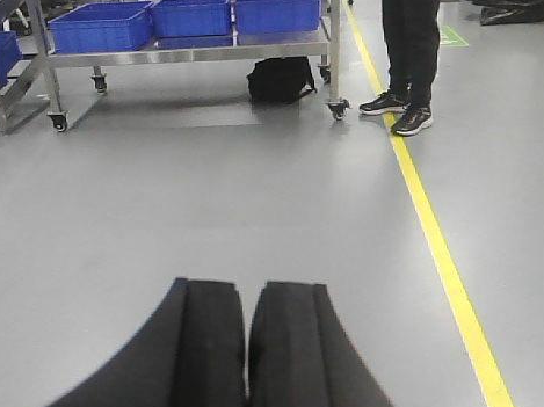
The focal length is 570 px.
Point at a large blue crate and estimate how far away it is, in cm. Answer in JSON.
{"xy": [270, 12], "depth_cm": 287.4}
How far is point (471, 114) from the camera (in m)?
2.722
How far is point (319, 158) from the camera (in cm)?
236.5
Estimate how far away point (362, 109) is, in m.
2.778
